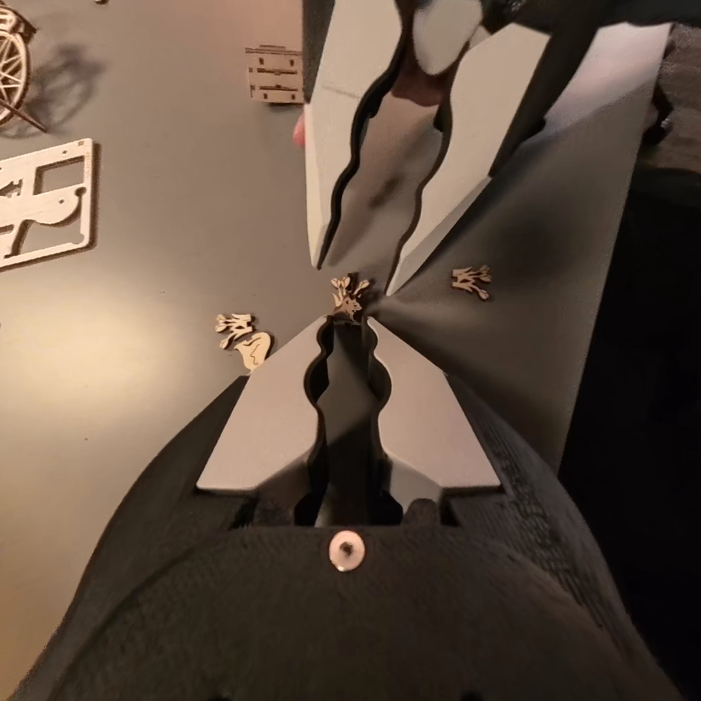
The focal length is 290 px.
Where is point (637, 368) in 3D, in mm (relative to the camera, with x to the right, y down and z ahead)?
(231, 15, 237)

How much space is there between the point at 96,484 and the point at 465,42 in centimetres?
25.3

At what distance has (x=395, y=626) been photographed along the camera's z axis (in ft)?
0.138

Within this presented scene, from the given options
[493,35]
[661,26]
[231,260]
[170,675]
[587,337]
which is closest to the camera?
[170,675]

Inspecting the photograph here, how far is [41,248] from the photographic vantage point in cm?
18.6

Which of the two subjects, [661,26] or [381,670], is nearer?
[381,670]

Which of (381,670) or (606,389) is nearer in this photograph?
(381,670)

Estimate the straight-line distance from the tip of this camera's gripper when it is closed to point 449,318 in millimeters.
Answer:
51

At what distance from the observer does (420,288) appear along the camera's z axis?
0.158 metres

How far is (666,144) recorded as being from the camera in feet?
3.175

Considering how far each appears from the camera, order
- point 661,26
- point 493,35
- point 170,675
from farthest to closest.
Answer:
point 661,26 → point 493,35 → point 170,675

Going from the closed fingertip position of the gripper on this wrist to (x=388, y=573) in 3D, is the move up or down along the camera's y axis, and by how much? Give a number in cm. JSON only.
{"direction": "down", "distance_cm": 5.1}

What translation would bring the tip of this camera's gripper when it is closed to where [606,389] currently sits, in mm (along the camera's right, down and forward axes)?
(204, 46, 82)

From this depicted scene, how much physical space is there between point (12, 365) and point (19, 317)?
3.0 cm

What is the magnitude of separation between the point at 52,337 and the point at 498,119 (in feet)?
0.799

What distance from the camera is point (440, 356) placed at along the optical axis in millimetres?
147

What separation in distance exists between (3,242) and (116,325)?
104 mm

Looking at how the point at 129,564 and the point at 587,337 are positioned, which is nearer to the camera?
the point at 129,564

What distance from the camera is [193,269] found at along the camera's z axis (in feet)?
0.567

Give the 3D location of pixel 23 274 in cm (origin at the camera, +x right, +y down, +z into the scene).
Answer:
(-20.1, -4.7, 18.1)

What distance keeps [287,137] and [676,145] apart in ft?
4.752

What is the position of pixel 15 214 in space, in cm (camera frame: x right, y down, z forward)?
(-21.8, -8.8, 19.1)

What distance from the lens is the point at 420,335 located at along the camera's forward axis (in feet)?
0.494

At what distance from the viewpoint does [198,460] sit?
0.069 meters

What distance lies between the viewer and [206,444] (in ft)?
0.240

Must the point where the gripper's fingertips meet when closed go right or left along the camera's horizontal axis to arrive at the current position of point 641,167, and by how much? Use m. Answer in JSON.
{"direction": "right", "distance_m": 0.284}

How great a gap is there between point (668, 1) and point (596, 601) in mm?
269
